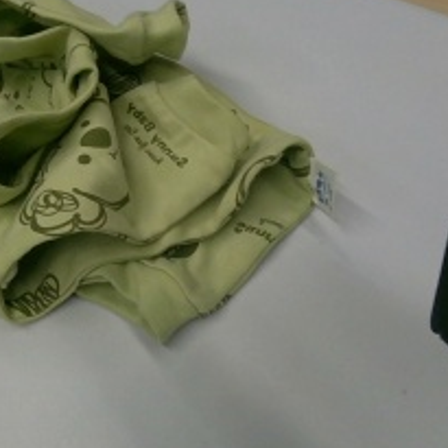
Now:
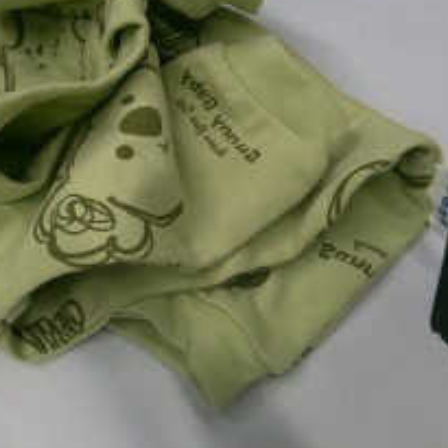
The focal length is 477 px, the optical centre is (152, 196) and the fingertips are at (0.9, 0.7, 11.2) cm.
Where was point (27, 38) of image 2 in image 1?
[6, 85]
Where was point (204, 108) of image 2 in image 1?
[145, 130]
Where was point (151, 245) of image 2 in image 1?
[105, 219]
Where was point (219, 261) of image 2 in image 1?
[159, 235]
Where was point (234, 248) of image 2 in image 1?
[170, 225]
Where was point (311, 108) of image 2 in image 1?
[220, 124]
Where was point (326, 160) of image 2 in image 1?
[234, 161]
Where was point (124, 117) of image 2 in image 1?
[83, 135]
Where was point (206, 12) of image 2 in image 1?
[143, 59]
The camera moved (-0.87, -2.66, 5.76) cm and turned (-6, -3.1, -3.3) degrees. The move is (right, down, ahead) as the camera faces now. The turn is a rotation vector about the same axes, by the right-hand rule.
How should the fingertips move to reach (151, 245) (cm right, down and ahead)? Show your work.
Same point in image 1: (105, 219)
Lens distortion: small
Without the rotation = (105, 219) rotated by (6, 3.1, 3.3) degrees = (131, 167)
Disparity in y = 167 - 245 = -78 px
Pixels from centre = 167 - 196 = -29 px
Depth = (focal length * move down - pixels from centre * move ahead) / disparity = (477 * (-2.66) - (-29) * 5.76) / (-78) = (-1268.82 - (-167.04)) / (-78) = -1101.78 / (-78) = 14.1 cm
Right of the camera = (x - centre x) * depth / focal length = (151 - 152) * 14.1 / 477 = 0.0 cm
Down from the camera = (y - centre y) * depth / focal length = (245 - 196) * 14.1 / 477 = 1.4 cm
Offset = (right, down, depth) - fingertips = (0.0, 1.4, 14.1) - (0.9, 0.7, 11.2) = (-0.9, 0.7, 2.9) cm
Would closing now pinch that exact spot? no
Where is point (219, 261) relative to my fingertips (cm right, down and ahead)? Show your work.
Same point in image 1: (159, 235)
Lens distortion: small
Without the rotation = (159, 235) rotated by (6, 3.1, 3.3) degrees = (184, 186)
Disparity in y = 186 - 261 = -75 px
Pixels from centre = 186 - 196 = -10 px
Depth = (focal length * move down - pixels from centre * move ahead) / disparity = (477 * (-2.66) - (-10) * 5.76) / (-75) = (-1268.82 - (-57.6)) / (-75) = -1211.22 / (-75) = 16.1 cm
Right of the camera = (x - centre x) * depth / focal length = (219 - 152) * 16.1 / 477 = 2.3 cm
Down from the camera = (y - centre y) * depth / focal length = (261 - 196) * 16.1 / 477 = 2.2 cm
Offset = (right, down, depth) - fingertips = (2.3, 2.2, 16.1) - (0.9, 0.7, 11.2) = (1.4, 1.5, 4.9) cm
Would closing now pinch that exact spot? no
